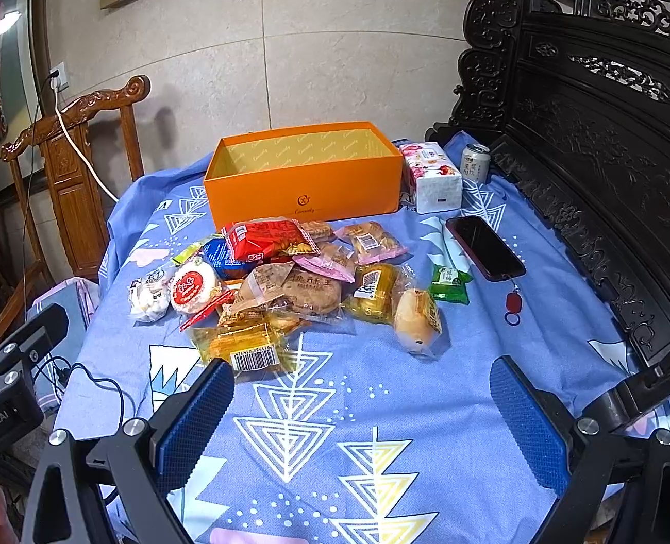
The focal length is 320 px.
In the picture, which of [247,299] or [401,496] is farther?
[247,299]

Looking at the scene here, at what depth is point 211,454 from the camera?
0.268 meters

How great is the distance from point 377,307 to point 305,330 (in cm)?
9.5

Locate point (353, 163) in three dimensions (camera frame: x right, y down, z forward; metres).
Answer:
(0.028, -0.175, 0.491)

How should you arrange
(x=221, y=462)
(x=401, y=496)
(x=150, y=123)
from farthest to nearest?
(x=150, y=123) → (x=221, y=462) → (x=401, y=496)

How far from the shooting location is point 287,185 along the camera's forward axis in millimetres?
494

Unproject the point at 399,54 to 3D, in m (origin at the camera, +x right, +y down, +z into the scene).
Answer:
(0.138, -0.504, 0.599)

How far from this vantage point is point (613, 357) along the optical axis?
0.302m

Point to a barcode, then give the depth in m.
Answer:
[246,347], 0.328 m

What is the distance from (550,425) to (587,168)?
0.529m

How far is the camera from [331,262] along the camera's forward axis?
1.341 ft

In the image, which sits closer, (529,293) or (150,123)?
(529,293)

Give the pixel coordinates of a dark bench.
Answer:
(645, 186)

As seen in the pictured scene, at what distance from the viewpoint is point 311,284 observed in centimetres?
39.8

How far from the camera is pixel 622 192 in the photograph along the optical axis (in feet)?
1.022

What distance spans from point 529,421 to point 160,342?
1.411ft

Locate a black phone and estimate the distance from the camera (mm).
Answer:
(483, 246), 484 mm

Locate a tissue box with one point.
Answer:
(432, 176)

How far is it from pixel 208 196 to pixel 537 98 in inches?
25.94

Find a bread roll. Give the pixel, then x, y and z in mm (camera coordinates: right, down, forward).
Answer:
[415, 319], at (87, 51, 333)

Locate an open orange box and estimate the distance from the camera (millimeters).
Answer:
(305, 190), 508 millimeters

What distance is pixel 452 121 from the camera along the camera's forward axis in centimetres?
63.1

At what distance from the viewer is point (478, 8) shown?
0.437m
